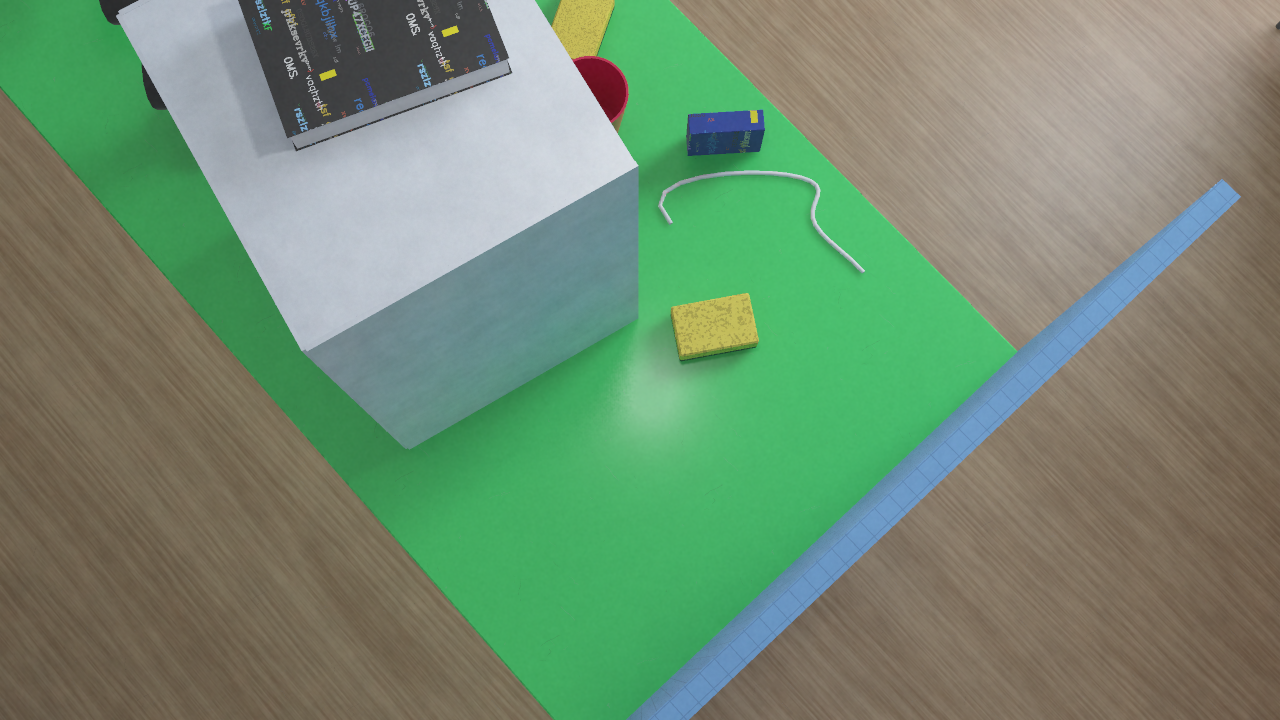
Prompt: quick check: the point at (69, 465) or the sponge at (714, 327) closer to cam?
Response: sponge at (714, 327)

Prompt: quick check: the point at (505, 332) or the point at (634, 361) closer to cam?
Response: point at (505, 332)

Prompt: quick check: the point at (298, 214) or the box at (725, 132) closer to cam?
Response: point at (298, 214)

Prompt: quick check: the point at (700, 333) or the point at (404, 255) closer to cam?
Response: point at (404, 255)

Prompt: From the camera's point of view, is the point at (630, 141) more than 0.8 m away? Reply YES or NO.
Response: YES

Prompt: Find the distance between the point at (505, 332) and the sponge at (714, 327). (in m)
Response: 0.33

